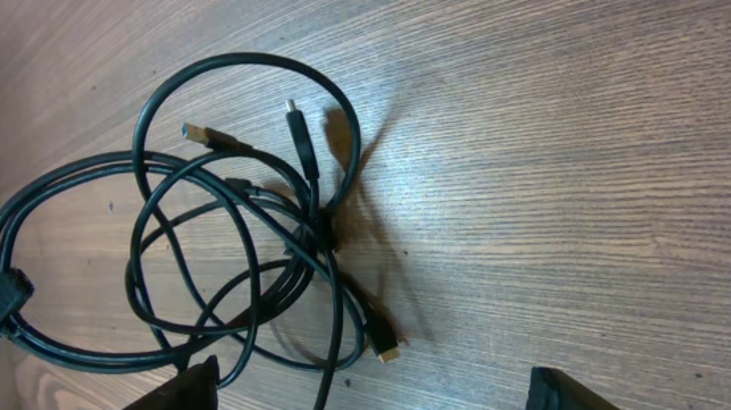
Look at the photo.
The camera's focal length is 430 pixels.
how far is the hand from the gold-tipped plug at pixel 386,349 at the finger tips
180 mm

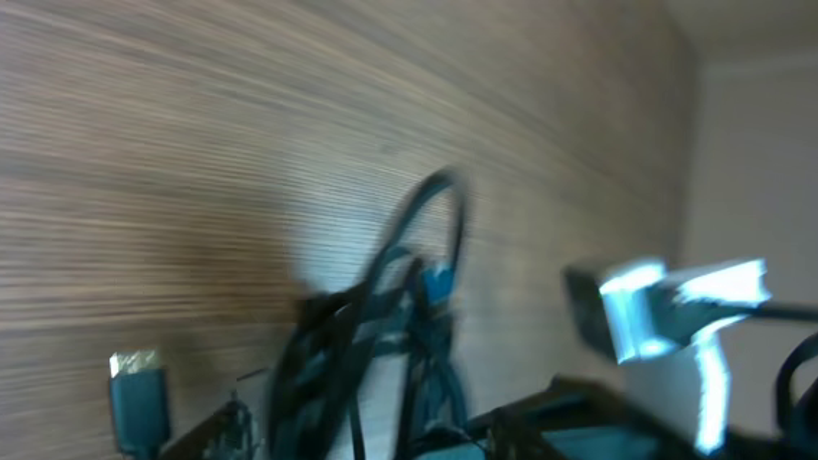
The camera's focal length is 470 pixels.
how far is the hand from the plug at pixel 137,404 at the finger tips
138 mm

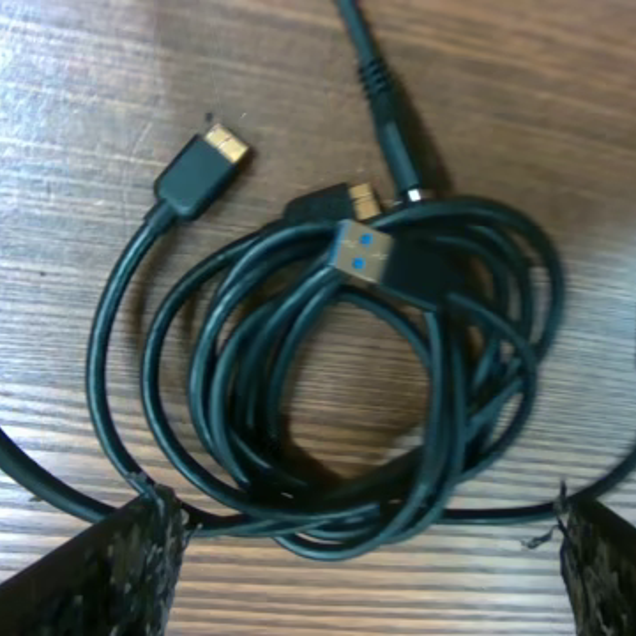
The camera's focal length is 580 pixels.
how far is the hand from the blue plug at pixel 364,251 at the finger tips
66 mm

